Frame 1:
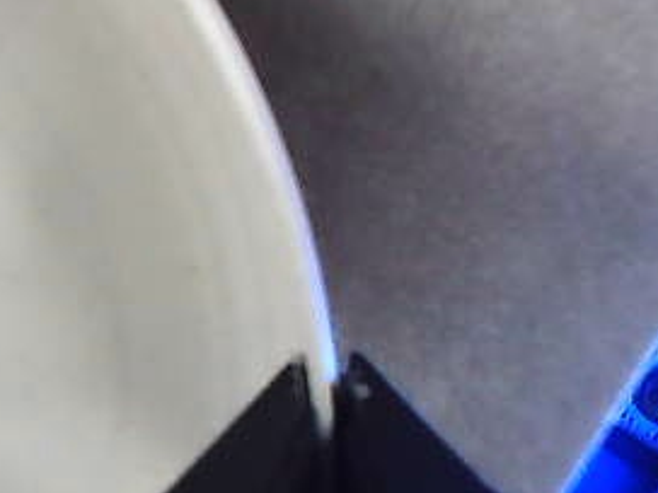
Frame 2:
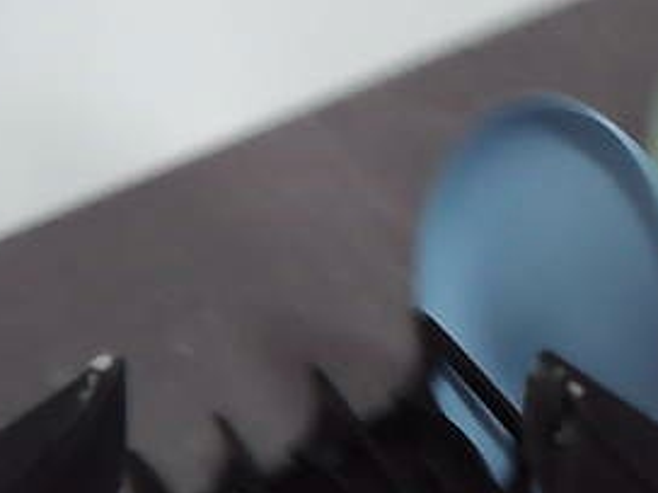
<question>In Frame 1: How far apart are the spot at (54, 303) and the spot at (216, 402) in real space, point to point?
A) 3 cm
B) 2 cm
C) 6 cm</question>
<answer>A</answer>
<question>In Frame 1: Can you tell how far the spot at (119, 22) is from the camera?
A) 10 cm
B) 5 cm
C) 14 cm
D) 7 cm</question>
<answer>C</answer>
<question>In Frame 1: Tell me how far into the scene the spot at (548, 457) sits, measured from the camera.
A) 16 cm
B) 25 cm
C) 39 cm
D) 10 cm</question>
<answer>B</answer>
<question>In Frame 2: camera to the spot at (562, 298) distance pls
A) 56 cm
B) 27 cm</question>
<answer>A</answer>
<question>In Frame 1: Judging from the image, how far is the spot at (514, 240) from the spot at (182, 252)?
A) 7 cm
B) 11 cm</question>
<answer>B</answer>
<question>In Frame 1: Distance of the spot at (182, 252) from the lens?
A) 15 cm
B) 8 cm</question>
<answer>A</answer>
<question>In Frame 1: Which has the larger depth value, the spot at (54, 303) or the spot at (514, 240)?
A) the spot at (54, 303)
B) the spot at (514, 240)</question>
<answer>B</answer>
